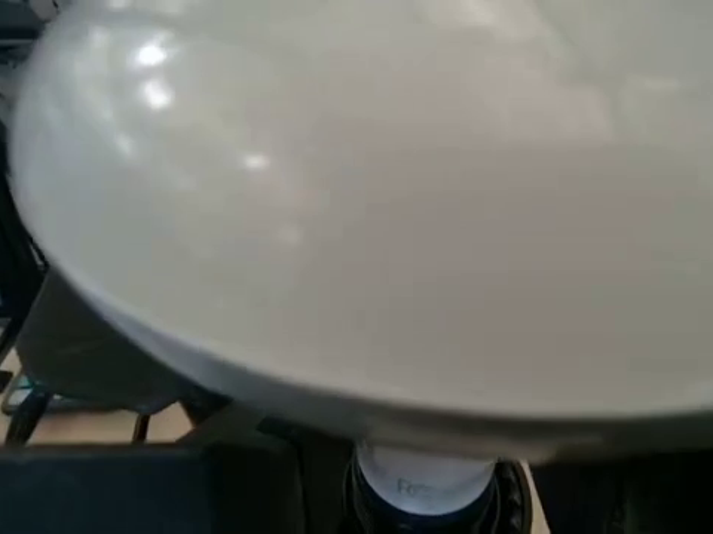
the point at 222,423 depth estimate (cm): 6.3
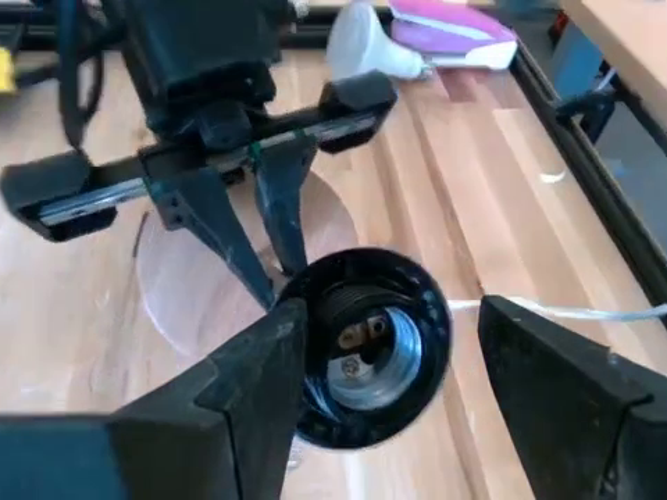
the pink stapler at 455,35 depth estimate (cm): 54.7
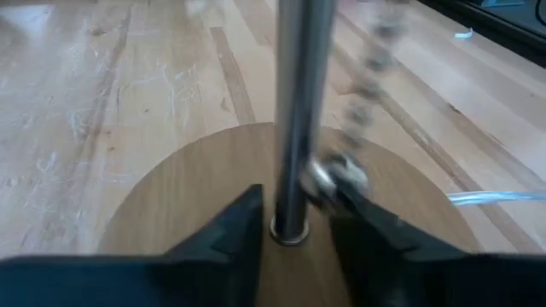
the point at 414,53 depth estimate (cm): 29.7
